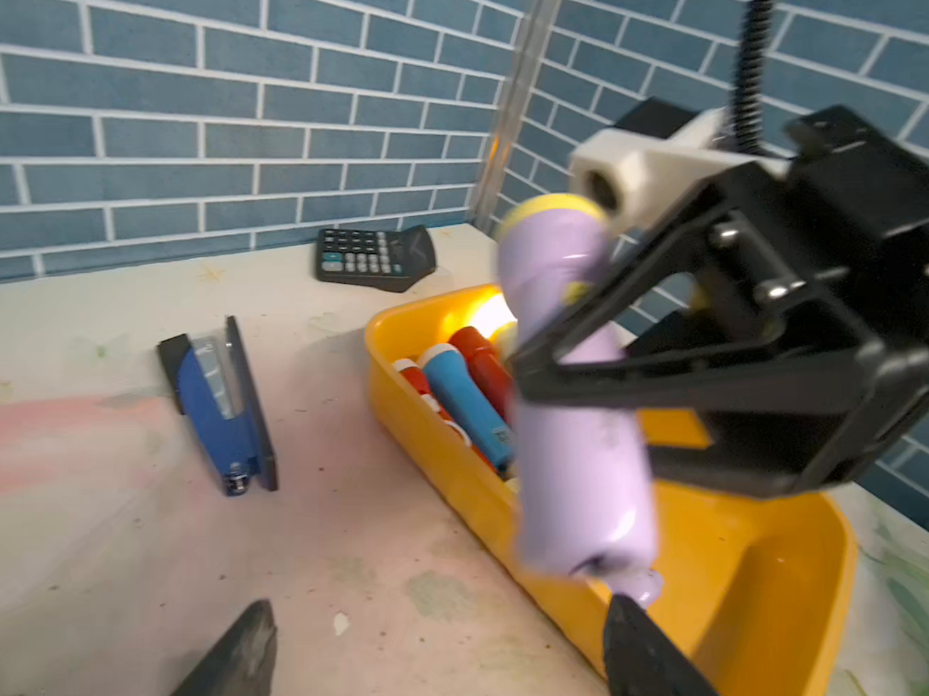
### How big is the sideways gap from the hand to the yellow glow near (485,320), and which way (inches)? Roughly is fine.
right 2 inches

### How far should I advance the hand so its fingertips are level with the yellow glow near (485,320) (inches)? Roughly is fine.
around 15 inches

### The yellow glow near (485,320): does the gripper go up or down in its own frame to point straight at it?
down

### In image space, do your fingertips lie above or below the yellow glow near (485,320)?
below

